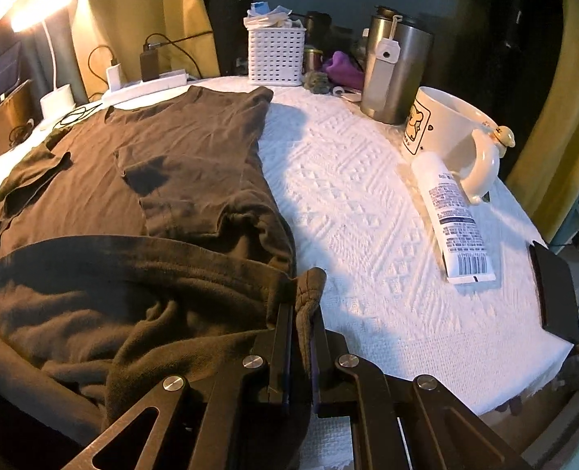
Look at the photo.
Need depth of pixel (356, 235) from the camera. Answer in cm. Looks like 16.8 centimeters.
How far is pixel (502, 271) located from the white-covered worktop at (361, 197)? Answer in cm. roughly 14.0 centimeters
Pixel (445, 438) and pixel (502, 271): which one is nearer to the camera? Pixel (445, 438), I think.
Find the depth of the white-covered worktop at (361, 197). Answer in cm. Depth: 19.4 centimeters.
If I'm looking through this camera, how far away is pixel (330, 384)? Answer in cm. Approximately 6.7 centimeters.
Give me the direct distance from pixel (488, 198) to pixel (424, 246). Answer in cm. About 14.2 centimeters.
